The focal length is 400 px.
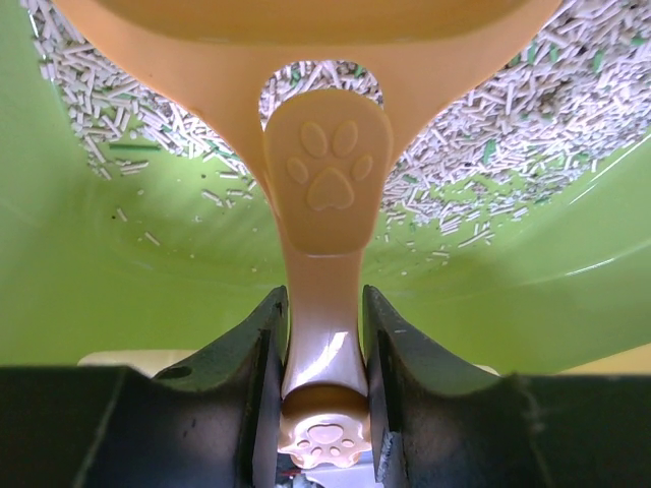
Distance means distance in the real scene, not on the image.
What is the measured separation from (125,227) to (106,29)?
6.13 inches

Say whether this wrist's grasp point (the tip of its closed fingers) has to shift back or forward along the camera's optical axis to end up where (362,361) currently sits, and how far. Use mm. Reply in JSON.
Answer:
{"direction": "back", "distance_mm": 31}

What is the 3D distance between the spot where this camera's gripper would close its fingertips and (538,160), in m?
0.12

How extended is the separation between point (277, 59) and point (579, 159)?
0.535 feet

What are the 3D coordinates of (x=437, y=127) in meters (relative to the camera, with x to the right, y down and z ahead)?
(0.041, -0.045, 0.154)

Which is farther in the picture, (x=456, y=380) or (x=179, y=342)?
(x=179, y=342)

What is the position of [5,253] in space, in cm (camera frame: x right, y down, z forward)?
(-12.0, 0.3, 14.5)

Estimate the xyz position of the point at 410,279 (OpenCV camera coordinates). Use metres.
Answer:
(0.056, 0.024, 0.283)

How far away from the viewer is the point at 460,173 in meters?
0.18

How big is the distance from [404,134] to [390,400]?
0.06 metres

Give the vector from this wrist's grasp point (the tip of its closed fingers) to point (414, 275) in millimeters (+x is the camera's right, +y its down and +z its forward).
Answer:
(60, 1, 129)

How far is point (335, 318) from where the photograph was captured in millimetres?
110

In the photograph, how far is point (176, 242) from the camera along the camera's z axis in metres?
0.23

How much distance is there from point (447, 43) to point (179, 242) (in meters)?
0.19

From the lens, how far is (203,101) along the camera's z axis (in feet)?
0.28

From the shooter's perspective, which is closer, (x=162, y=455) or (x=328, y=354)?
(x=162, y=455)

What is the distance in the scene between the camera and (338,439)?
0.383 ft

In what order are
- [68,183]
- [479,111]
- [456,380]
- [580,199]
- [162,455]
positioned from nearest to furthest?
[162,455]
[456,380]
[479,111]
[68,183]
[580,199]

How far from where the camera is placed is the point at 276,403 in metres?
0.10

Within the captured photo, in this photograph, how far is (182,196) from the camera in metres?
0.19

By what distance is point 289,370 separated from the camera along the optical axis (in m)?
0.12

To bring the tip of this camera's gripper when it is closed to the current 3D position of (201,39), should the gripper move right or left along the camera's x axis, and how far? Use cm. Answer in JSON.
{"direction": "left", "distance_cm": 2.3}

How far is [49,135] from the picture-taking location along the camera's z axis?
0.482ft

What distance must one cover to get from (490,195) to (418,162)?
0.180 feet

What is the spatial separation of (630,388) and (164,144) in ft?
0.55

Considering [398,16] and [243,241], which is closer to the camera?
[398,16]

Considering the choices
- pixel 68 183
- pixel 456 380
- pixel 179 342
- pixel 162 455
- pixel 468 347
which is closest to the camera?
pixel 162 455
